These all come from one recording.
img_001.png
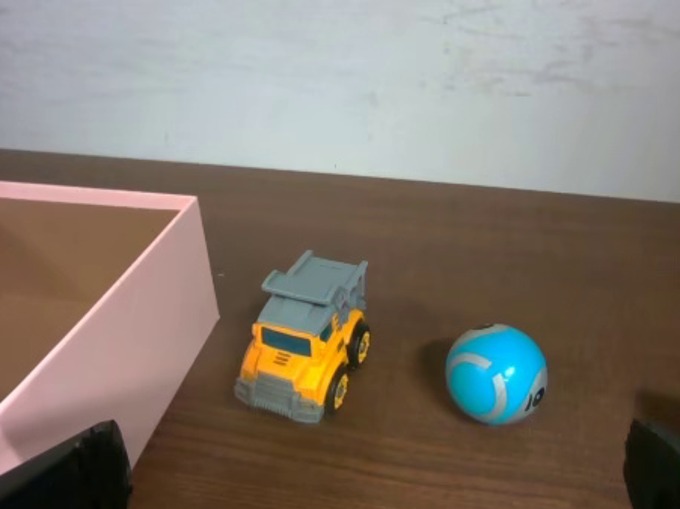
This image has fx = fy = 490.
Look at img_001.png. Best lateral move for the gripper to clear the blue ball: left.
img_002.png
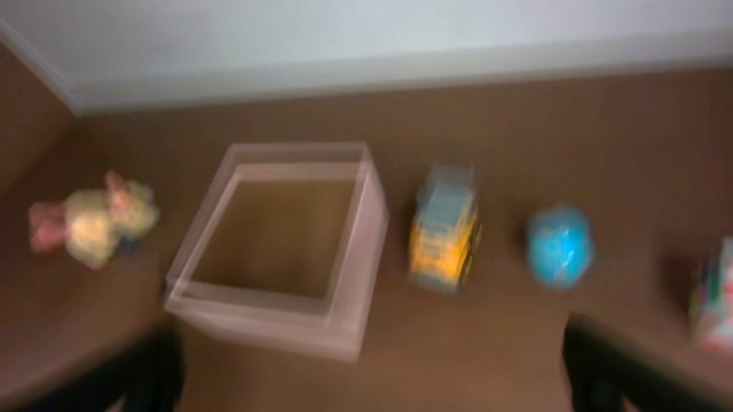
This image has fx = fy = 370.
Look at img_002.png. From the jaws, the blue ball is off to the right as seen in the photo.
